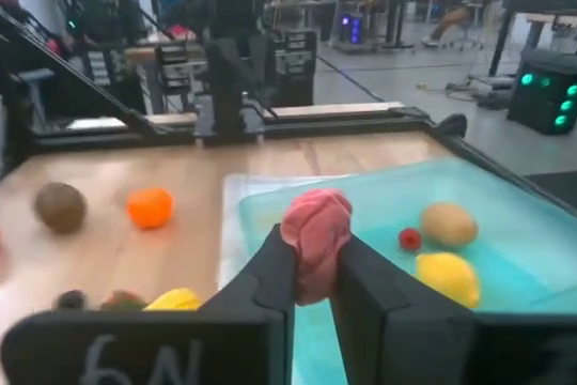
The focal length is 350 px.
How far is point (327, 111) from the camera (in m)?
0.705
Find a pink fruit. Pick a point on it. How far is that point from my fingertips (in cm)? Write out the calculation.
Where the fingertips would meet: at (306, 247), depth ≈ 10.9 cm
Pink fruit: at (317, 241), depth ≈ 8.7 cm
Forward = object depth − fingertip depth = 8.7 − 10.9 = -2.2 cm
Right of the fingertips ≈ 0.1 cm
Down from the fingertips ≈ -0.5 cm
Straight-line distance = √(forward² + right² + down²) = √((-2.2)² + 0.1² + (-0.5)²) = 2.3 cm
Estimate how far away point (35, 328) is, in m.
0.034
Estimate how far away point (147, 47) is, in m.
1.695
